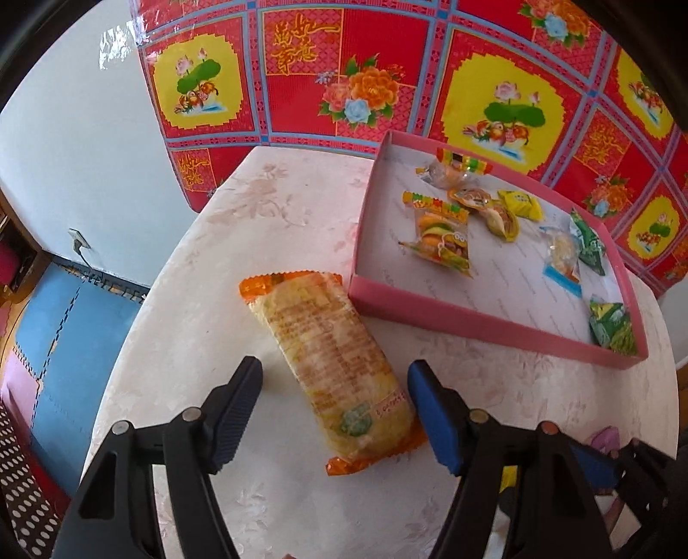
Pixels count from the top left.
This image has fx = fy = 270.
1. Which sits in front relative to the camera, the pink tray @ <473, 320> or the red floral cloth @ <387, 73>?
pink tray
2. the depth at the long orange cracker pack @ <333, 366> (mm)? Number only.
104
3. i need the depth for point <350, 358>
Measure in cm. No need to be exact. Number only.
11
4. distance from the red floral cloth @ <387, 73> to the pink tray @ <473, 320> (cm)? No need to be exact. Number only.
19
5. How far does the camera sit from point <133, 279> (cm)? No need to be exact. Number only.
66
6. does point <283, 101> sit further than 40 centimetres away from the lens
no
